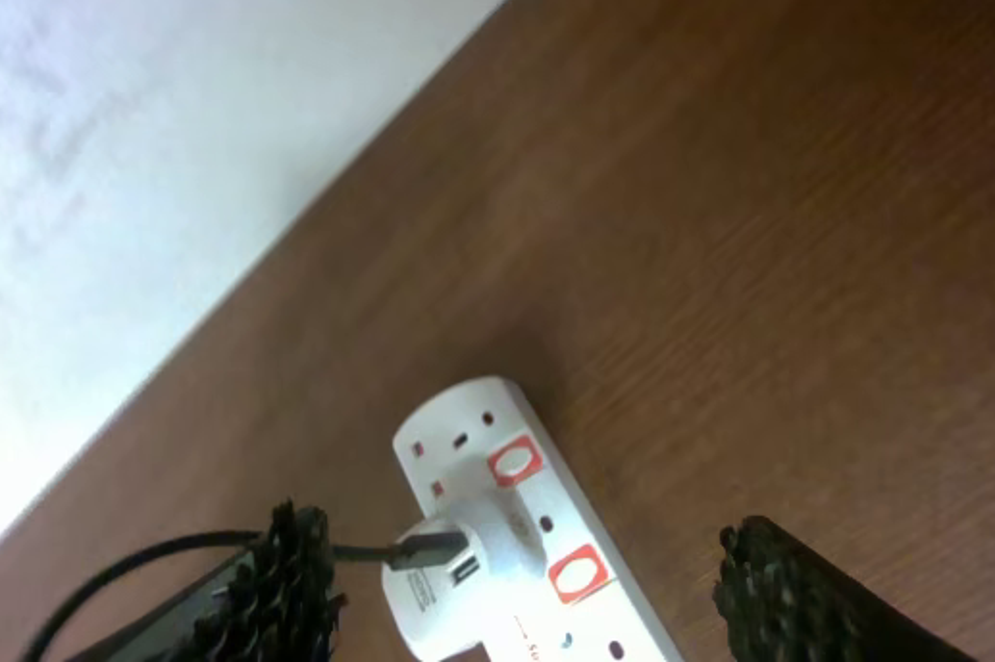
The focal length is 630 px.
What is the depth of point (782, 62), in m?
0.292
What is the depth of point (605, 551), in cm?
25.5
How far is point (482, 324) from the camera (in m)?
0.335
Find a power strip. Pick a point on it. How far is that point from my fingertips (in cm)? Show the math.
Where the fingertips would meet: at (535, 542), depth: about 9.5 cm
Power strip: at (535, 597), depth: about 25.3 cm
Forward = object depth - fingertip depth = 25.3 - 9.5 = 15.8 cm
Right of the fingertips: about 0.0 cm
Down from the fingertips: about 8.1 cm
Straight-line distance = sqrt(forward^2 + right^2 + down^2) = sqrt(15.8^2 + 0.0^2 + 8.1^2) = 17.8 cm
